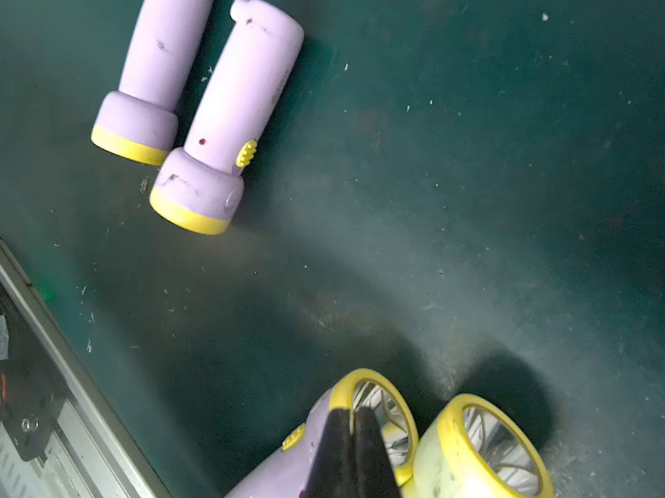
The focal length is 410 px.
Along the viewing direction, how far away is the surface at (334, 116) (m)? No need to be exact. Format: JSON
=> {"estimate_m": 0.22}
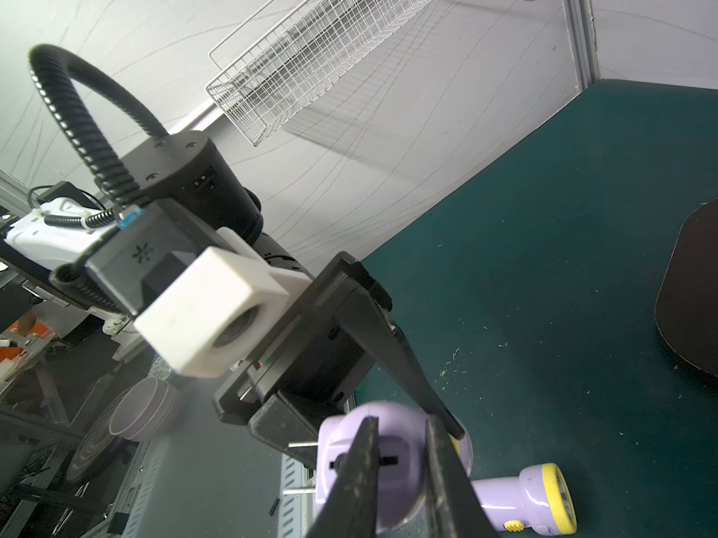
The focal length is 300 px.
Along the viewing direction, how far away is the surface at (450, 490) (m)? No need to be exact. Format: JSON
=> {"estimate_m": 0.07}
